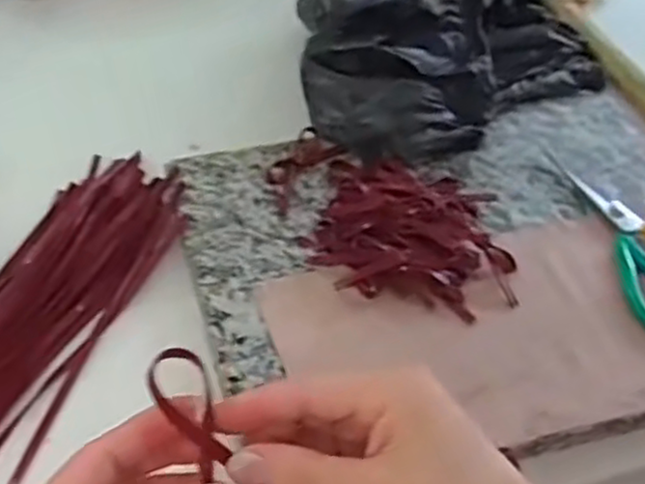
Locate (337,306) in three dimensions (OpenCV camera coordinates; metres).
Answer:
(0.009, 0.044, 0.489)

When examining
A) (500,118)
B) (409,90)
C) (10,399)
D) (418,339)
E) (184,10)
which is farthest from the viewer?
(184,10)

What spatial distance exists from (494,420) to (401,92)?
0.243m

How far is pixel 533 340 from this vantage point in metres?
0.499

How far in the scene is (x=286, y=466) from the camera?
283 millimetres

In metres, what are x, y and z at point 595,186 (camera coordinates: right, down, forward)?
(0.201, -0.039, 0.585)

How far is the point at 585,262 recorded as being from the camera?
54.2 cm

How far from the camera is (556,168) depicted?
0.600 m

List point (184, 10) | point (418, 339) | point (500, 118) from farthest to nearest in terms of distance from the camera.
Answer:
point (184, 10) > point (500, 118) > point (418, 339)

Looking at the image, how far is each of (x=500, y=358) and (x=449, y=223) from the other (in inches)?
3.71

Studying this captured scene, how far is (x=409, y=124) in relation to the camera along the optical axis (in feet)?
1.791

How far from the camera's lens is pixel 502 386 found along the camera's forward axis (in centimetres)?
47.6

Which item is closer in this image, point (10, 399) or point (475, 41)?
point (10, 399)

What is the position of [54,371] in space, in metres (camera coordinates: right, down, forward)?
(-0.174, 0.084, 0.458)

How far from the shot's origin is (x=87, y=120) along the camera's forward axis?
0.674 m

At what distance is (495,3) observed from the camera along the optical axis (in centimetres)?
72.5

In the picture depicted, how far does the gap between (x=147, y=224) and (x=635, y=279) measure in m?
0.340

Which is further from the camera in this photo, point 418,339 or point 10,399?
point 418,339

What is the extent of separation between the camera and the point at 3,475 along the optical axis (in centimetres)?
41.7

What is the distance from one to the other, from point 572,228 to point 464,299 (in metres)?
0.113

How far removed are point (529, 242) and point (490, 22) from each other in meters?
0.263

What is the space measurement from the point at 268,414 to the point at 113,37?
0.496 m

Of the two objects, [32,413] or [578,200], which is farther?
[578,200]
